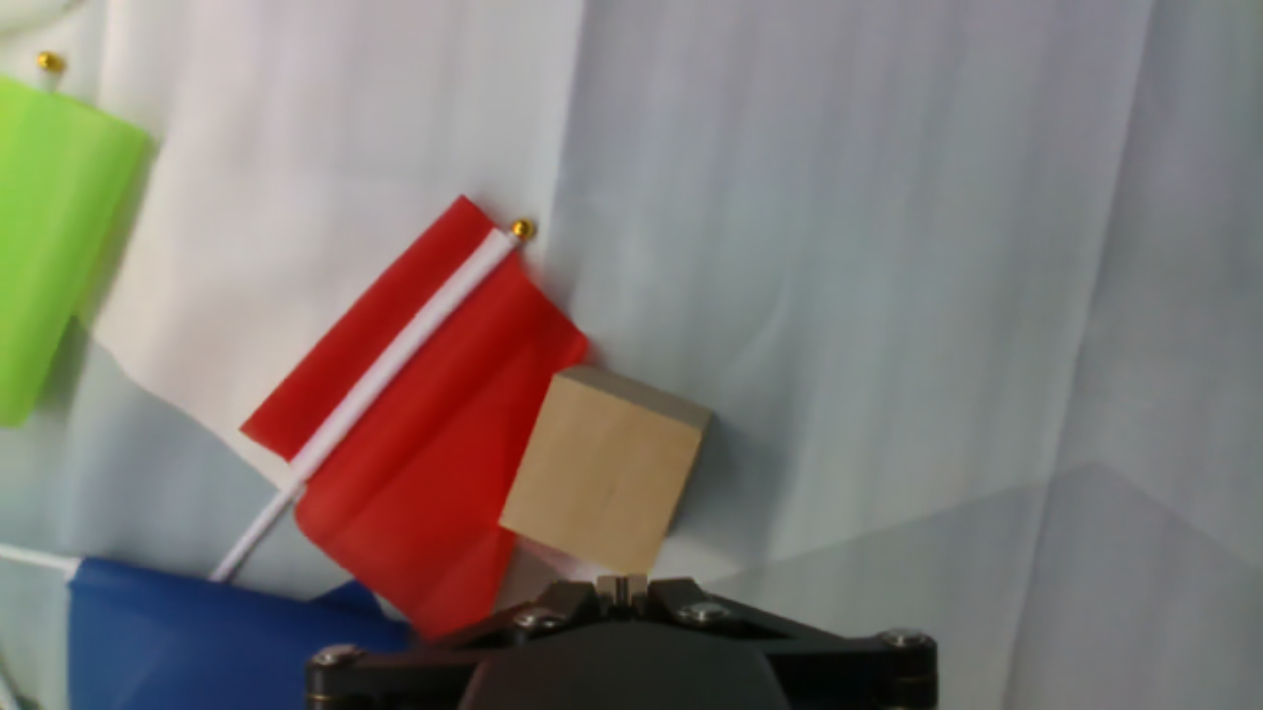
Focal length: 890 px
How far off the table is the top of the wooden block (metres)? ~0.059 meters.
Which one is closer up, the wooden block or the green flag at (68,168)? The wooden block.
